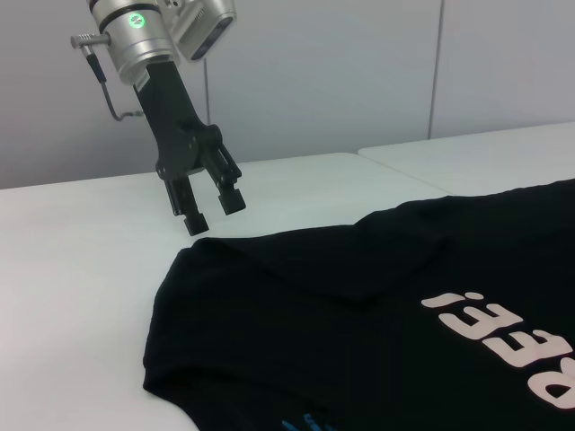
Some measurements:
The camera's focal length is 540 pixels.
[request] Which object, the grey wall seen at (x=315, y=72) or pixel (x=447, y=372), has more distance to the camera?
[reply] I think the grey wall seen at (x=315, y=72).
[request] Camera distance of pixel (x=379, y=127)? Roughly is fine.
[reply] Estimated at 96 centimetres.
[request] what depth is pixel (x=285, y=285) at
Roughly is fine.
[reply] Somewhere near 44 centimetres.
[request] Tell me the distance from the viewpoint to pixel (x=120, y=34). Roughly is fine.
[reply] It's roughly 47 centimetres from the lens.
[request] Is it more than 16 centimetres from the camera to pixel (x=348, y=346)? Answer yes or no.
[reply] yes
